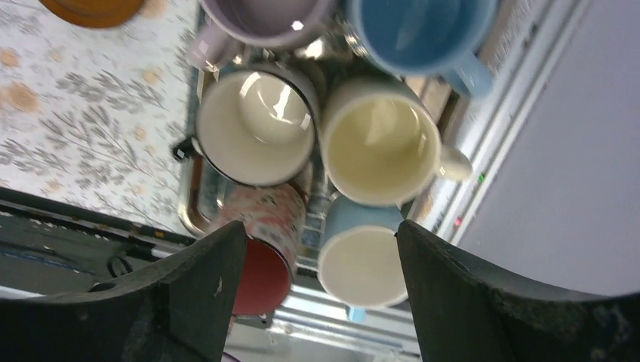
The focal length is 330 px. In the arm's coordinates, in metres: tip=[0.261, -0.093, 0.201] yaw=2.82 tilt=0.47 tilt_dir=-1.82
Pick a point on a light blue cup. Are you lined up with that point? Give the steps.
Light blue cup: at (361, 277)
Spot straight below the gripper: (327, 154)
Gap right in the picture ~ 0.027 m
Gap up in the picture ~ -0.103 m
Picture right, in the arm's axes = (cos(yaw), sin(yaw)) = (cos(2.82), sin(2.82)) = (-0.949, 0.316)
Picture up, in the arm's axes = (-sin(yaw), cos(yaw)) = (-0.316, -0.949)
Move = gap right * picture right + gap up * picture up = 0.027 * (-0.949, 0.316) + (-0.103) * (-0.316, -0.949) = (0.007, 0.106) m
New position = tip + move = (0.261, -0.093) + (0.007, 0.106) = (0.268, 0.013) m
Distance to move = sqrt(0.007**2 + 0.106**2) = 0.106 m
Lined up (within 0.02 m)? 0.106 >= 0.02, so no
